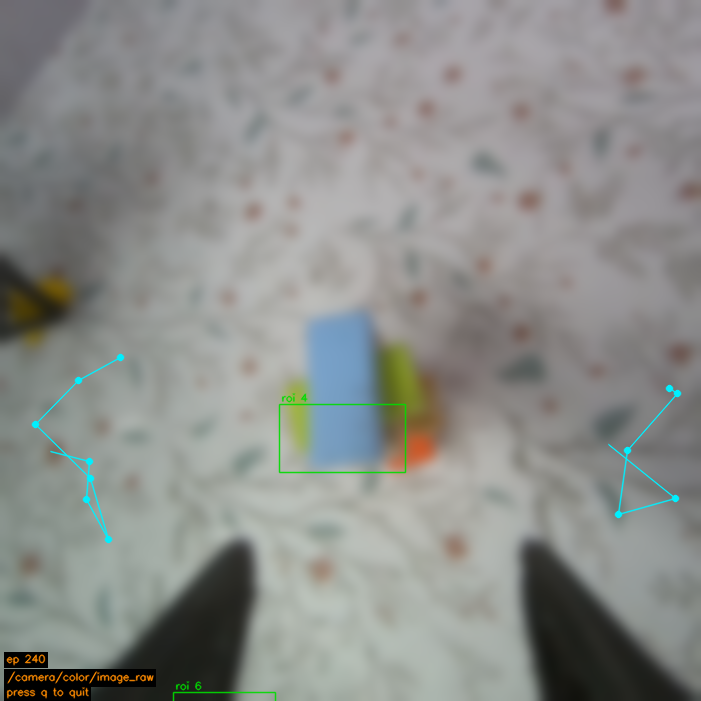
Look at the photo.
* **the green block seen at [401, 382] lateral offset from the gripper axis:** 0.008 m to the right.
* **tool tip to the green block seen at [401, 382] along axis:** 0.087 m.
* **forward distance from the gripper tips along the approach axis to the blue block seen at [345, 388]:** 0.076 m.
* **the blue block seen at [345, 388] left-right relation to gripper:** Left.
